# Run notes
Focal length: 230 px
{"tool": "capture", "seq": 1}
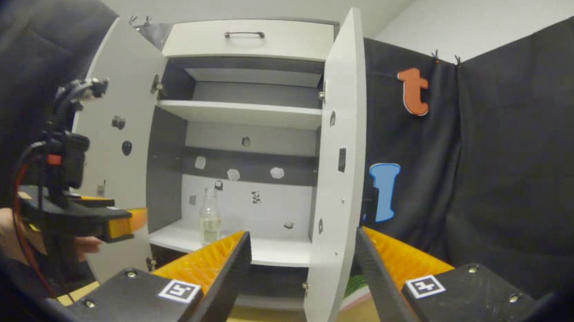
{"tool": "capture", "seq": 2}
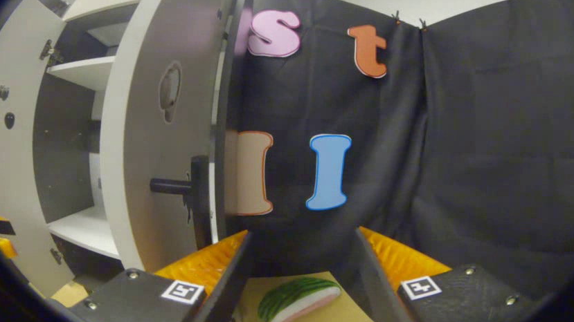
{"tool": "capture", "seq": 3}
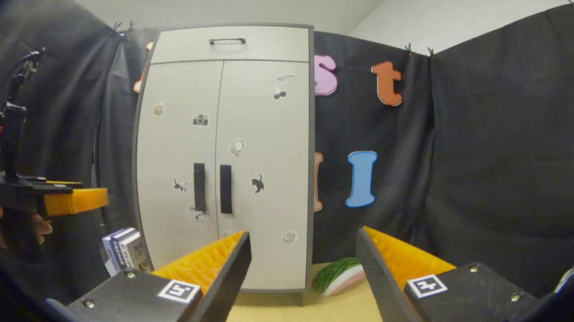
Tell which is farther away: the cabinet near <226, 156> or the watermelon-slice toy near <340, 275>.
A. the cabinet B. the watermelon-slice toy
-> B.
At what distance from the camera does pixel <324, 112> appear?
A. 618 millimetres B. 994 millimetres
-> B.
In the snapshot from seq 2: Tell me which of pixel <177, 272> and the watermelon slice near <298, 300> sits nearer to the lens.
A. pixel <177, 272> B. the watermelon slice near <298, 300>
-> A.
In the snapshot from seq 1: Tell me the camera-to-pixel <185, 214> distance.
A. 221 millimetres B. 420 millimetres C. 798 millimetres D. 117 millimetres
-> C.
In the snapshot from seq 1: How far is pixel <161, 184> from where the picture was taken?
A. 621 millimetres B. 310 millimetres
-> A.
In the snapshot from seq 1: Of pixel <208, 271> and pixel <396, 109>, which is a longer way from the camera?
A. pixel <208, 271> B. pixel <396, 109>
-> B.
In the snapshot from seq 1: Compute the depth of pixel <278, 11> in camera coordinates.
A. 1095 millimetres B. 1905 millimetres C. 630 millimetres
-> B.
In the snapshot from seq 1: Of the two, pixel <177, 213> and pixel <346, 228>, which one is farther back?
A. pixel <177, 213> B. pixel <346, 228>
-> A.
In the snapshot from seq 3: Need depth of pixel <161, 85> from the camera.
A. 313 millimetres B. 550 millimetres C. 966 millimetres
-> B.
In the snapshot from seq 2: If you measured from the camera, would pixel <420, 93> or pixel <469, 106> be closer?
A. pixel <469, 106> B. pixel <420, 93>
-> A.
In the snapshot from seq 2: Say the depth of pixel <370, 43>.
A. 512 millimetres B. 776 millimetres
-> B.
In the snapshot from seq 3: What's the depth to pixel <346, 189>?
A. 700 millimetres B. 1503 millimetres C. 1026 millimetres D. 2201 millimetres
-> C.
